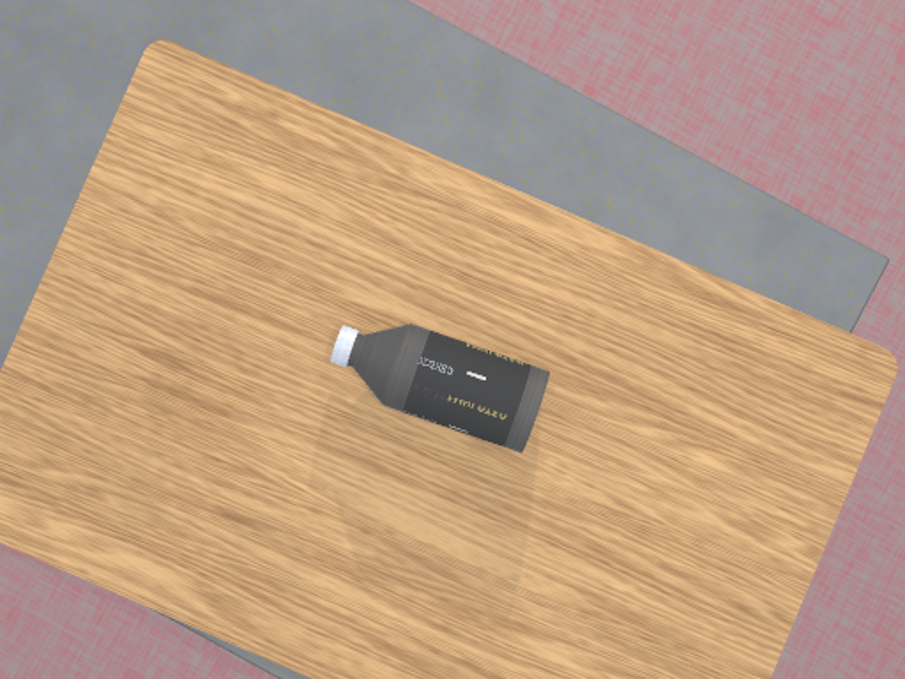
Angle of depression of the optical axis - 87 degrees
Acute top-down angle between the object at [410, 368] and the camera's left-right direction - 19 degrees
